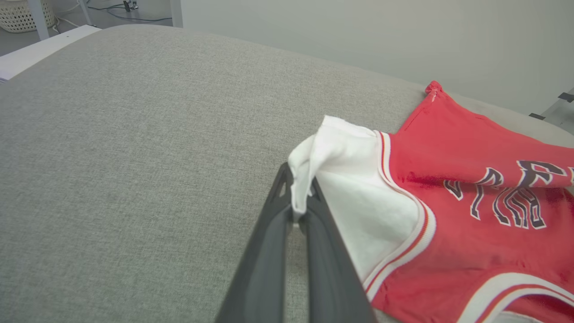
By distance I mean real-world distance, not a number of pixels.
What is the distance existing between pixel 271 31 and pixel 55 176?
1.899 ft

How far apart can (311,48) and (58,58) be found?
0.538 m

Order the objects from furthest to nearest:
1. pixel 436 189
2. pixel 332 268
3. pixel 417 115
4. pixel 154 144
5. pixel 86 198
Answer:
pixel 417 115 → pixel 436 189 → pixel 154 144 → pixel 86 198 → pixel 332 268

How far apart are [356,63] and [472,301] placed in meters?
0.612

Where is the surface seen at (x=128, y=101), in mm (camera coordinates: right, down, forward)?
(-167, -55, 225)

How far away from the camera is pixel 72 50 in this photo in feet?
0.944

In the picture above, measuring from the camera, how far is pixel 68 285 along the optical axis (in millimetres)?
127

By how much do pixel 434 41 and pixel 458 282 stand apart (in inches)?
24.60

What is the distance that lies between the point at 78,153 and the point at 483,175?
40.6cm

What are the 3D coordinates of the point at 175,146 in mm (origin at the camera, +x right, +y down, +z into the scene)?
(-103, -7, 200)

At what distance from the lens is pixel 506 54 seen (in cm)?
56.6

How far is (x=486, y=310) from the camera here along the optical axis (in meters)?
0.150

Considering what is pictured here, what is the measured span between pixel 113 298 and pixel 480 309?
25.1 cm

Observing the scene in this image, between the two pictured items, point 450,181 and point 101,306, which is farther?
point 450,181

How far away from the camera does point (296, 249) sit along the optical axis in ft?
0.529

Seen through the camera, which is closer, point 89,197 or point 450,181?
point 89,197

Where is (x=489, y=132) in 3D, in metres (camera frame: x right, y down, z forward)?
(0.322, -0.035, 0.337)

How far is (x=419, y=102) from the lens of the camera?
0.350 metres

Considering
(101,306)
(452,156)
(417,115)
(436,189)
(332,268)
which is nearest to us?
(332,268)

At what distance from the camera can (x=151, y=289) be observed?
136mm

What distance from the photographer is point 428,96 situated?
0.359 metres

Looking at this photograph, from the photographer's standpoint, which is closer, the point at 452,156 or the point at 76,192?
the point at 76,192

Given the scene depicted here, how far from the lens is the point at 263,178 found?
0.196 meters
